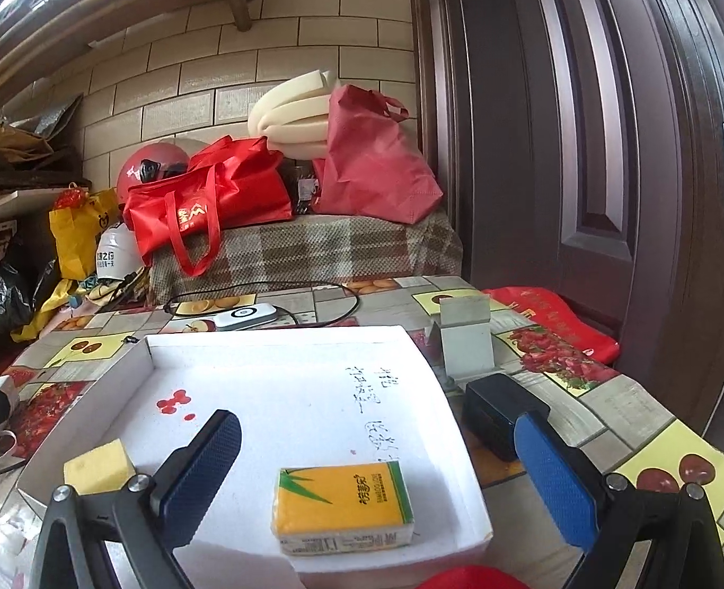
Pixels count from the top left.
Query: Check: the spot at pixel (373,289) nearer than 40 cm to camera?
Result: no
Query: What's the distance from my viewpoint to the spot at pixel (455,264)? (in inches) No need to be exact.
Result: 29 in
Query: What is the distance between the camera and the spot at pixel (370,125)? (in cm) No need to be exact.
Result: 66 cm
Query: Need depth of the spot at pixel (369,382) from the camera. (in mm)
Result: 305 mm
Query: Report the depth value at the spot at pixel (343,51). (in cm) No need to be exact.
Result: 88 cm
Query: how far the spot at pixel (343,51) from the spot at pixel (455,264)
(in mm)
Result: 815 mm
